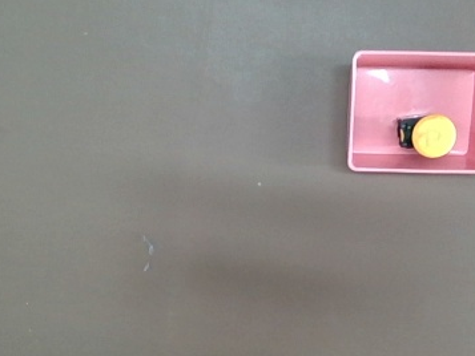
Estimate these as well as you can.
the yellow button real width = 3.8 cm
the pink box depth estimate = 52.7 cm
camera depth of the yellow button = 45.0 cm
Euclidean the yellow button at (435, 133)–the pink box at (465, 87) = 11.2 cm
